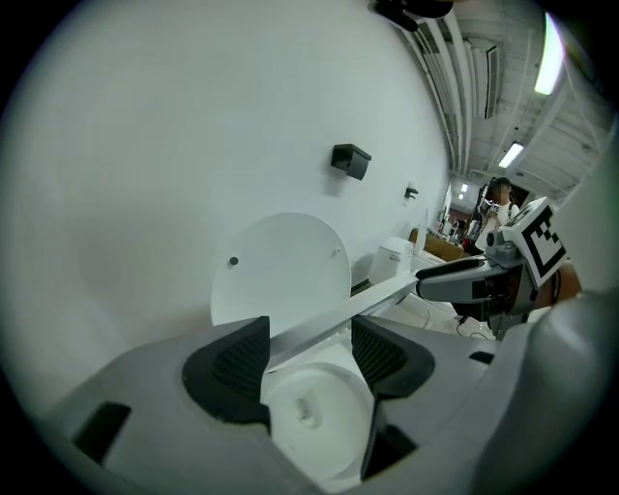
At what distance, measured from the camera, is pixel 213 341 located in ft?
0.163

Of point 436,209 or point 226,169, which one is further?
point 436,209

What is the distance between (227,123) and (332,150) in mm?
446

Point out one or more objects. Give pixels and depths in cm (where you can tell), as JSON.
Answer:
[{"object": "bowl", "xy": [310, 415]}, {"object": "round lid", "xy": [281, 267], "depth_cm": 31.3}, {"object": "seat", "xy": [329, 318], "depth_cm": 9.1}, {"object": "black fitting", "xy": [349, 160], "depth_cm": 56.4}]

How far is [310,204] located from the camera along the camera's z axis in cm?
65.5

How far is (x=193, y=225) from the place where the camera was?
39.6 cm

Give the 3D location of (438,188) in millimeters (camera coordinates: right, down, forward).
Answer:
(2857, -1296, 2494)

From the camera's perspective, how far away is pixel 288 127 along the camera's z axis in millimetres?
443

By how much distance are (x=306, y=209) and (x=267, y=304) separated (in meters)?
0.459

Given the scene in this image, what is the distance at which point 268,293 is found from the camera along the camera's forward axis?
0.307 metres

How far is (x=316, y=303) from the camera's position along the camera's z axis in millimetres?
386

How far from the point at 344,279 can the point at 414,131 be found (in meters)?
1.617

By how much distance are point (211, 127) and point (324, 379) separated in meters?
0.825

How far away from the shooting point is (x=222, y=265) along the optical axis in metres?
0.240

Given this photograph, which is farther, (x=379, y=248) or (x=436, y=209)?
(x=436, y=209)

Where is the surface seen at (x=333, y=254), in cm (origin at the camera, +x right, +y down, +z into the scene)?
(6.1, 2.2, 37.5)

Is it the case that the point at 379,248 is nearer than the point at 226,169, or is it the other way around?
the point at 226,169

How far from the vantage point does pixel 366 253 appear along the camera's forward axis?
1.232 m
